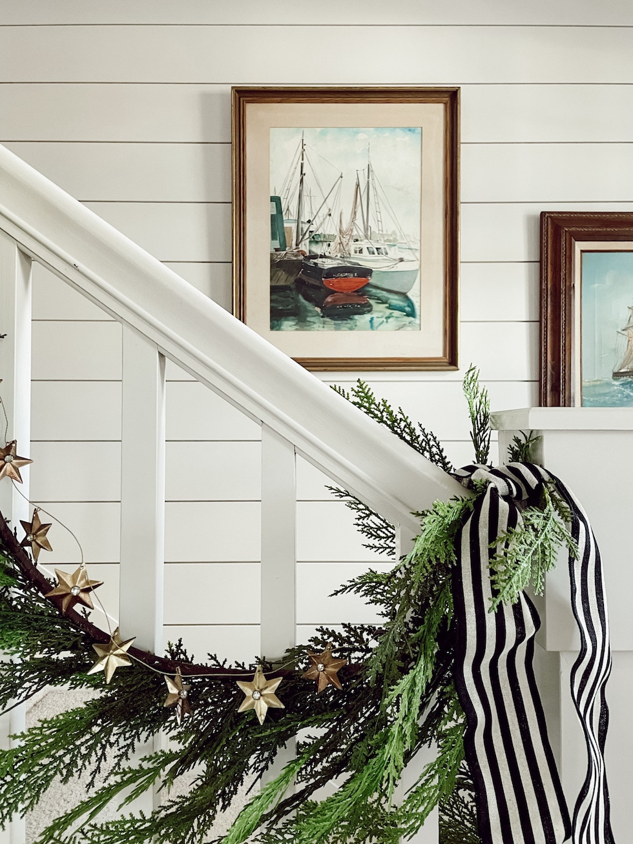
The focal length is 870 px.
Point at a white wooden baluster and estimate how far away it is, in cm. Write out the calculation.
Location: (143, 501)
Opposite edges: (139, 336), (143, 808)
Size in pixels = sqrt((143 - 139)**2 + (808 - 336)**2) = 472 px
Actual size ~ 58.9 cm
Depth = focal length * actual size / size in pixels = 870 * 58.9 / 472 = 108.6 cm
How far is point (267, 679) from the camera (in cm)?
104.4
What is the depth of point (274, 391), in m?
1.079
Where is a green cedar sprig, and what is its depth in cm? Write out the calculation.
Location: (530, 548)
Opposite edges: (491, 610), (560, 499)
Size in pixels = sqrt((560 - 491)**2 + (610 - 499)**2) = 131 px
Actual size ~ 14.2 cm
Depth = focal length * actual size / size in pixels = 870 * 14.2 / 131 = 94.3 cm
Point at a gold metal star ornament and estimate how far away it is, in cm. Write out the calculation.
Location: (260, 695)
Opposite edges: (259, 723), (260, 668)
Size in pixels = sqrt((260 - 259)**2 + (723 - 668)**2) = 55 px
Actual size ~ 6.4 cm
Depth = focal length * actual size / size in pixels = 870 * 6.4 / 55 = 101.2 cm
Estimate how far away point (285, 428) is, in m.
1.077
